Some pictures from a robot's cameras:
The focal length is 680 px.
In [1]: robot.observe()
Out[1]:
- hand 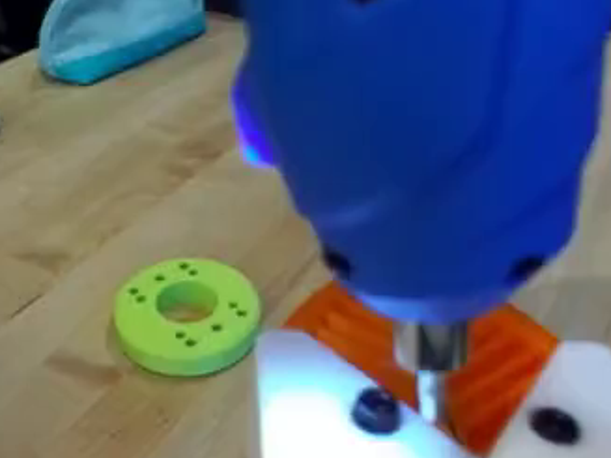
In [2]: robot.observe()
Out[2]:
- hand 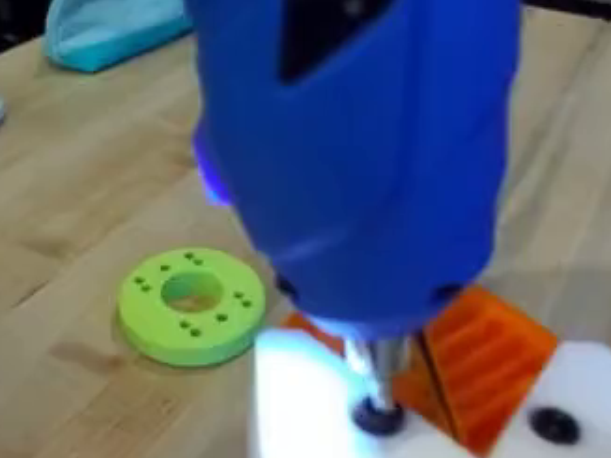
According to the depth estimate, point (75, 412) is 0.347 meters from the camera.
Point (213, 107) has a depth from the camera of 0.122 meters.
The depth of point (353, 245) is 0.124 meters.
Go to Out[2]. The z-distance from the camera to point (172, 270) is 0.416 meters.
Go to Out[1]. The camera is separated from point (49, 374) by 0.372 meters.
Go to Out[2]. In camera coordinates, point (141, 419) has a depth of 0.348 meters.
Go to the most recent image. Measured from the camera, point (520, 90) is 0.701 meters away.
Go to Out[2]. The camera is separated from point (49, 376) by 0.365 meters.
